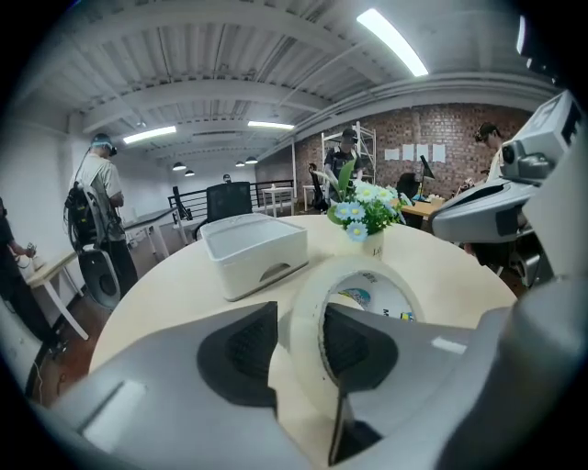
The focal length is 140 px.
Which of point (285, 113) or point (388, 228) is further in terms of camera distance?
point (285, 113)

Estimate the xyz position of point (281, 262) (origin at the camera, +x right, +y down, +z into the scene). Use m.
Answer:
(-0.022, 0.054, 0.256)

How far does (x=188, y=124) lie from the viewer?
2.729 metres

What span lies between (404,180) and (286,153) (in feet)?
13.860

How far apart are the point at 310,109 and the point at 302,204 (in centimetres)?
274.2

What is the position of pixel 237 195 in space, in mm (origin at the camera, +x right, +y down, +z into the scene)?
(-582, -400, 1355)

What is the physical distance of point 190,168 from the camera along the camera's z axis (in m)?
4.263

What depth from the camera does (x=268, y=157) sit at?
5.206 m

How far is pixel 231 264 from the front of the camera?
0.637 feet

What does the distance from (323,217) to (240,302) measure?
0.589m

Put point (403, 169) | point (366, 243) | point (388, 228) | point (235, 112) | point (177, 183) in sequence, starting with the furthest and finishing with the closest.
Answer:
point (177, 183), point (235, 112), point (403, 169), point (388, 228), point (366, 243)

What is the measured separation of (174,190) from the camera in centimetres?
367.2

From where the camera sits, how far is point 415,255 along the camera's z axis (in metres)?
0.303

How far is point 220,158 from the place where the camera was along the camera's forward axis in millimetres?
4711

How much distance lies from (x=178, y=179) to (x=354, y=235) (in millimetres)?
6206

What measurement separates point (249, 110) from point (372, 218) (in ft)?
14.632

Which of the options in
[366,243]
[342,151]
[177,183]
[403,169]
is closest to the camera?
[366,243]

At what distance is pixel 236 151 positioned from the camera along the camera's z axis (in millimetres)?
4857

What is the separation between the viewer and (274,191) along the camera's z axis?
10.080 ft

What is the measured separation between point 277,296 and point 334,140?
3.497 m

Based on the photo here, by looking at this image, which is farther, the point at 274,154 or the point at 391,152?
the point at 274,154

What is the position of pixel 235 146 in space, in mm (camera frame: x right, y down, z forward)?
(-2208, -3372, 4548)

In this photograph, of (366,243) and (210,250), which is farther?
(366,243)
